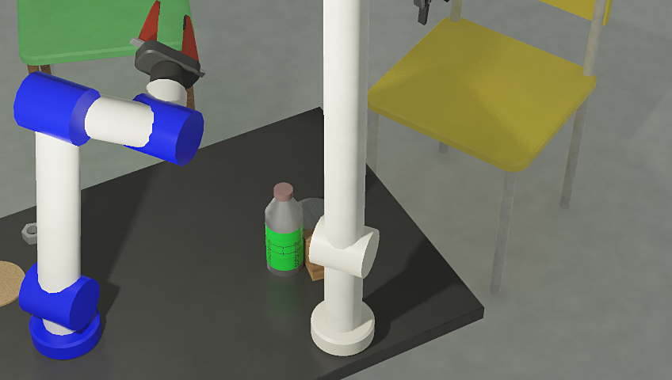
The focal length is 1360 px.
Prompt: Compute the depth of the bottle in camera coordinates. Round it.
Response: The range from the camera to the bottle is 2.1 m.

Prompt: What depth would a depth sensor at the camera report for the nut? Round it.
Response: The nut lies at roughly 2.3 m from the camera.

